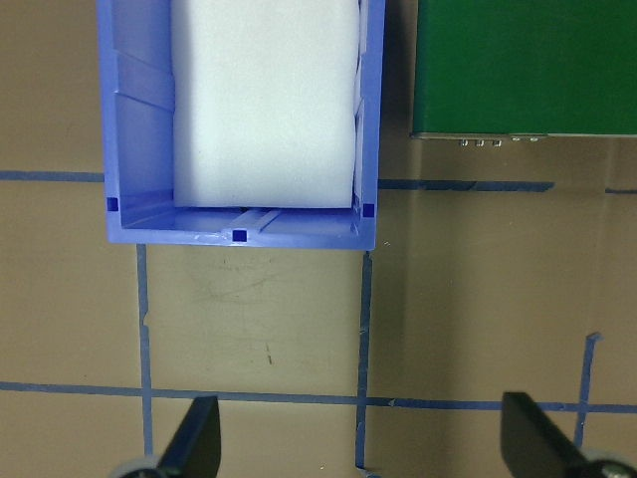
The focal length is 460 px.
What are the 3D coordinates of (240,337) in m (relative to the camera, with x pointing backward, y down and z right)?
(-0.497, 0.105, -0.089)

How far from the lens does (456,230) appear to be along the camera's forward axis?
0.468 metres

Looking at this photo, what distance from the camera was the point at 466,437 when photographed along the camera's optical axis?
50.3 cm

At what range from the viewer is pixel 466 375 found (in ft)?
1.614

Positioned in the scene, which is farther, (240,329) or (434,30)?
(240,329)

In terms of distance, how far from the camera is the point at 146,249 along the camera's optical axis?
48.6 cm

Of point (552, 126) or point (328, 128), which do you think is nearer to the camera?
point (552, 126)

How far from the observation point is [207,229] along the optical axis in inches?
13.86

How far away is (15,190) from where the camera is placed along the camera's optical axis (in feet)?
1.585

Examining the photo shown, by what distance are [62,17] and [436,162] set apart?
1.303 feet

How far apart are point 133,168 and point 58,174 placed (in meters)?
0.175

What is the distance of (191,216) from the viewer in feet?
1.360

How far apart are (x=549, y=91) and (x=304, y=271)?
0.278m

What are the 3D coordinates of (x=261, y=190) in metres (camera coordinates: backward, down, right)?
(-0.437, -0.046, -0.058)

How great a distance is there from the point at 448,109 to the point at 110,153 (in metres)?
0.267

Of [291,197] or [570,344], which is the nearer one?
[291,197]

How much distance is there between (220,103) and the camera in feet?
1.399

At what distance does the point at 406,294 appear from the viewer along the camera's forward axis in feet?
1.578

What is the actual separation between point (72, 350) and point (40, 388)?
0.063 m

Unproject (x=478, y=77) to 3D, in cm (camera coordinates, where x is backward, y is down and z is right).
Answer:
(-37.9, -13.4, 12.8)

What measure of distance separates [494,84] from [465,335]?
252 mm
